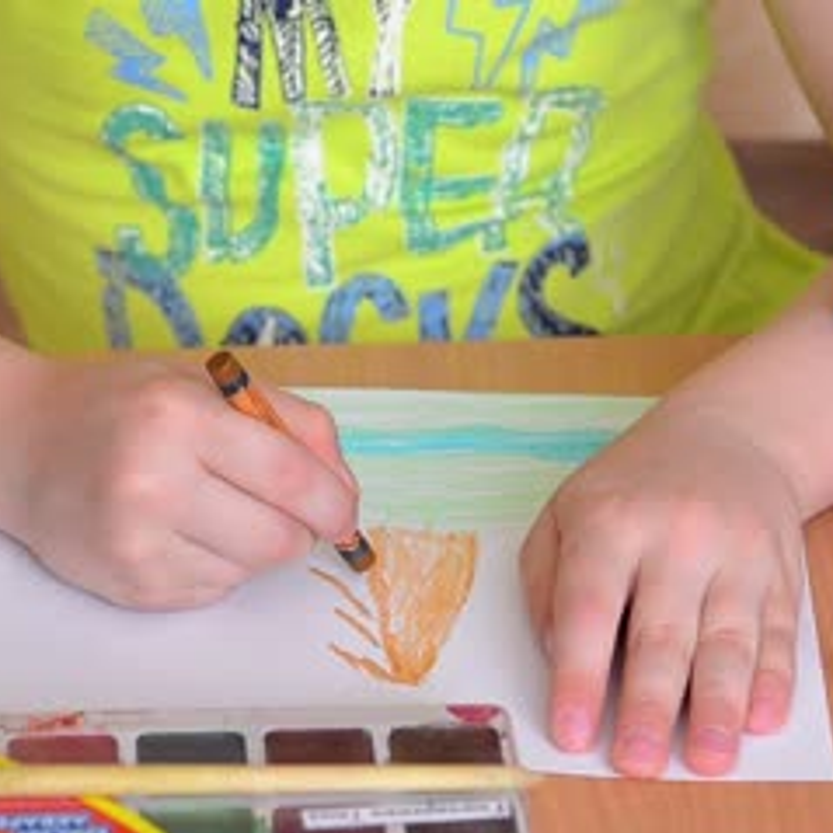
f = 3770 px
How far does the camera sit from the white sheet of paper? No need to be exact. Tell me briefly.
Depth: 102 cm.
